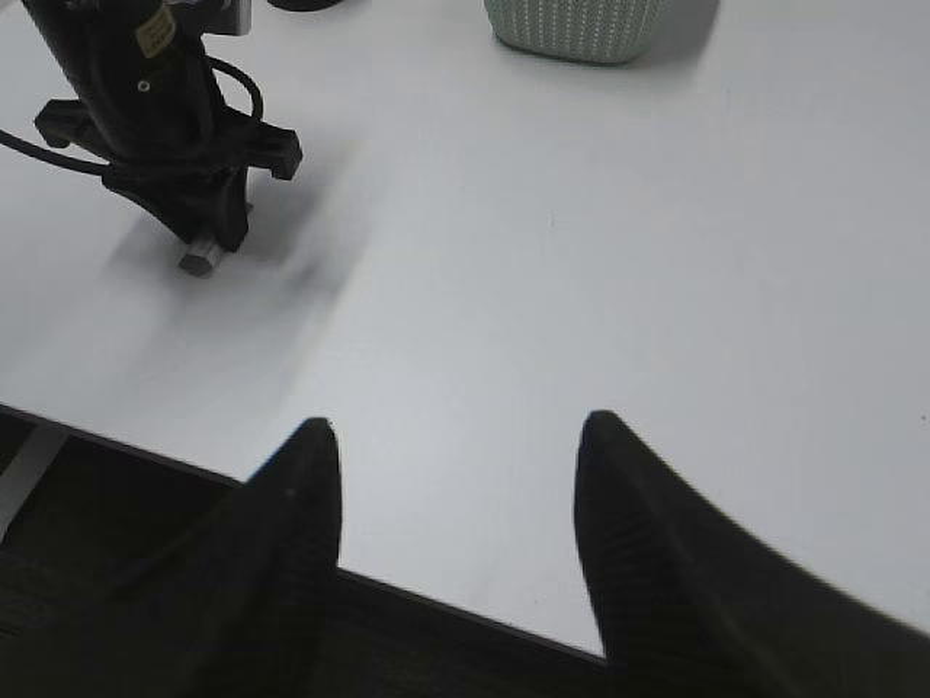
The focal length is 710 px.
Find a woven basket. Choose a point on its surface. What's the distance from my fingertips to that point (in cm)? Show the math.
Where the fingertips would meet: pixel (461, 471), depth ≈ 12.1 cm
Woven basket: pixel (576, 29), depth ≈ 49.7 cm
Ahead = object depth - fingertip depth = 49.7 - 12.1 = 37.6 cm
Right of the fingertips ≈ 7.6 cm
Down from the fingertips ≈ -22.8 cm
Straight-line distance = √(ahead² + right² + down²) = √(37.6² + 7.6² + (-22.8)²) = 44.6 cm
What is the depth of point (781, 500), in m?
0.339
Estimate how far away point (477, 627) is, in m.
0.329
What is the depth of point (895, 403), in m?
0.366
